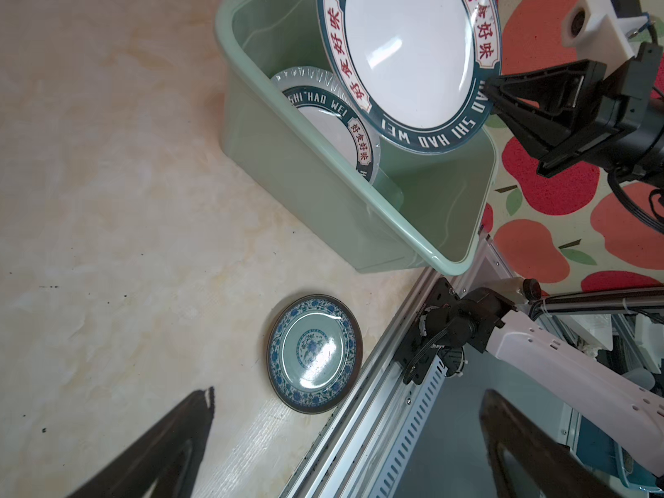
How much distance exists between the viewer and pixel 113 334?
0.318 m

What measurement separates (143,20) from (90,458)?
20.09 inches

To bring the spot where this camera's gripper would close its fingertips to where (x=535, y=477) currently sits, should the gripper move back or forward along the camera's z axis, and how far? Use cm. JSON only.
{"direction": "back", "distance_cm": 2.8}

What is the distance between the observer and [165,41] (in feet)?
1.349

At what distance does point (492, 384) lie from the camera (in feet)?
1.911

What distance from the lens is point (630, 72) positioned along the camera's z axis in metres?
0.180

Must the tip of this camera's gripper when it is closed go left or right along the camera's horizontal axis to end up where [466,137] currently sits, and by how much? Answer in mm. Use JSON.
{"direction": "right", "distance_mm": 111}

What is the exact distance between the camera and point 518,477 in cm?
7.7

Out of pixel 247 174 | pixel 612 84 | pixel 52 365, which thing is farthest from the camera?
pixel 247 174

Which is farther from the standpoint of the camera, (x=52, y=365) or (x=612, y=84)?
(x=52, y=365)

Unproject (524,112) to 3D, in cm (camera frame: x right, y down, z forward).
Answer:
(15.9, -10.6, 22.1)

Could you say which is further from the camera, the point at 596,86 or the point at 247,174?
the point at 247,174

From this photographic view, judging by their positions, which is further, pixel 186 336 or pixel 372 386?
pixel 372 386

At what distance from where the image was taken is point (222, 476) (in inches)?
13.26

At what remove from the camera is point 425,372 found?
1.631ft

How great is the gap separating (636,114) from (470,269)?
476 mm

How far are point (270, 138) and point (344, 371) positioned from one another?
1.059 feet

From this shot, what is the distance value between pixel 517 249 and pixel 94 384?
800mm

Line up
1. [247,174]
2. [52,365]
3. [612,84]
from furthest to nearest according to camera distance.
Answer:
[247,174]
[52,365]
[612,84]

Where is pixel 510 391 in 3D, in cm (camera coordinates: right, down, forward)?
(39.8, 29.6, 60.3)

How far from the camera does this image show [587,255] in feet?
1.867

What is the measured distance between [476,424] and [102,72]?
804mm

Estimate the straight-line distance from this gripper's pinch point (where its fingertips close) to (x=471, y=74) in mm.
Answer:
260

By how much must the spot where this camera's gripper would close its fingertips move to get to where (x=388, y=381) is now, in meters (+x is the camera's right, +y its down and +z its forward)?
(0.091, 0.159, 0.372)

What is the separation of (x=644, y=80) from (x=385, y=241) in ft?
0.807

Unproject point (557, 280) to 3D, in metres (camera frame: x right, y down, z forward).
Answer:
(0.546, 0.072, 0.649)

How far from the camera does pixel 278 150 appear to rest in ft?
1.065
